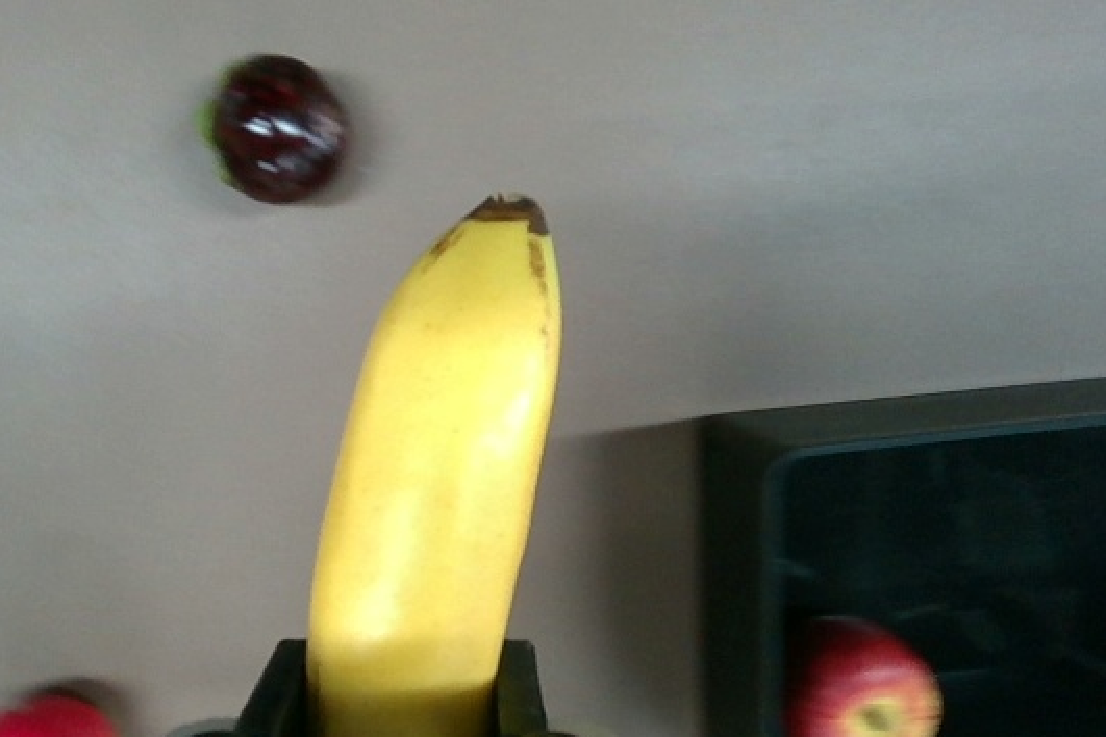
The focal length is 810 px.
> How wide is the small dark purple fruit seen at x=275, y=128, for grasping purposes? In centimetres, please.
5.7 centimetres
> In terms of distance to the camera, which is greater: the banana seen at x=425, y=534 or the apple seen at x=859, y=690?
the apple
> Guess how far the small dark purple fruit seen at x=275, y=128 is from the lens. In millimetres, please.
328 millimetres
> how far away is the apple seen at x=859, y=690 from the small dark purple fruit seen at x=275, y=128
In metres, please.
0.369 metres
